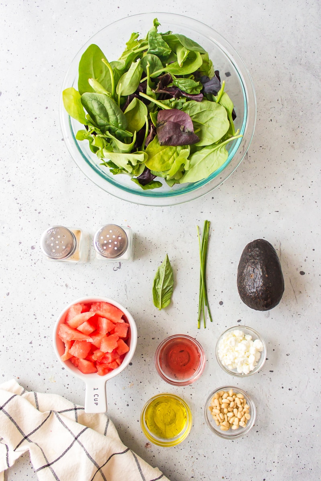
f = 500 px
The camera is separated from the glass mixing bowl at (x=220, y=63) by 650 millimetres.
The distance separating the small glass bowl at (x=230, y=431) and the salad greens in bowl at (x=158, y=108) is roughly 454 millimetres.
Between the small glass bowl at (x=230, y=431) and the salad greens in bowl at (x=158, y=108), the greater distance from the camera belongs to the small glass bowl.
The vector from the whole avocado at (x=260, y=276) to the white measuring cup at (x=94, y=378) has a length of 256 millimetres.
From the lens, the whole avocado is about 660 millimetres away.
